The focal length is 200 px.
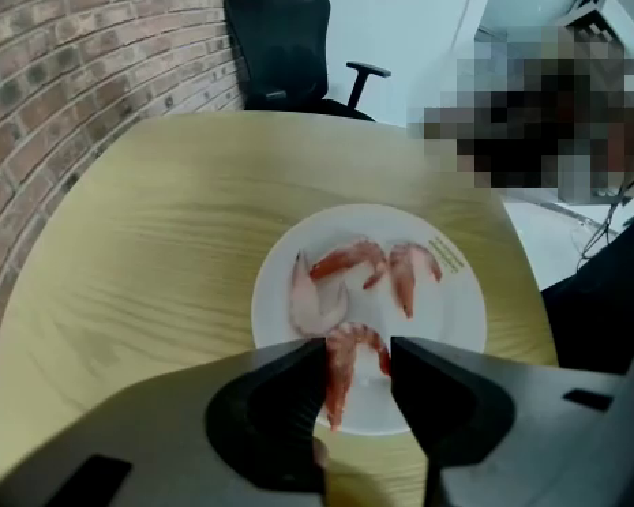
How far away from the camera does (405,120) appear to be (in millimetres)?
1054

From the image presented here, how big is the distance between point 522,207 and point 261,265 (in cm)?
229.9

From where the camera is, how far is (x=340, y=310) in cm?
13.0

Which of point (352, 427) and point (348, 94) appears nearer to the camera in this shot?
point (352, 427)

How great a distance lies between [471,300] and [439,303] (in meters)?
0.024

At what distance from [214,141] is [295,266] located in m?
0.220

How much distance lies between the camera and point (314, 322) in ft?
0.414

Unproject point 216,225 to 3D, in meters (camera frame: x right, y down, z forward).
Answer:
(-0.087, -0.023, 0.171)

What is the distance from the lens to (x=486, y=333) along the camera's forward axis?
105 mm

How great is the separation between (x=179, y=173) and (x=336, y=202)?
0.600 ft

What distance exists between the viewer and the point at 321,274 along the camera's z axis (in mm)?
140

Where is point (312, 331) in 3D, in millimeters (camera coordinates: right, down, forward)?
(-3, 48, 124)

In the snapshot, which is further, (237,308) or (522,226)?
(522,226)

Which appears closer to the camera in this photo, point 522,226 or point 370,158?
point 370,158

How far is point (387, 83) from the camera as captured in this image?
2.983 feet

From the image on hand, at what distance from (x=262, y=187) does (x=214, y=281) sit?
9.8 centimetres

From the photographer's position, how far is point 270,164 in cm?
21.1

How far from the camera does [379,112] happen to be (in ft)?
3.474

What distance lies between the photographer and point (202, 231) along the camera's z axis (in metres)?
0.169

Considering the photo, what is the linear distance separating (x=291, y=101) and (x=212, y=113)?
763 millimetres

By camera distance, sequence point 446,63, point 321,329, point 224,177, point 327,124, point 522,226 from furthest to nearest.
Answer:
point 522,226
point 446,63
point 327,124
point 224,177
point 321,329

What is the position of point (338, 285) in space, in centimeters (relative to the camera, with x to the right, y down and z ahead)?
(1.4, 2.2, 13.8)

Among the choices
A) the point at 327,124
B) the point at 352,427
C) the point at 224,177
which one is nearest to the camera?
the point at 352,427
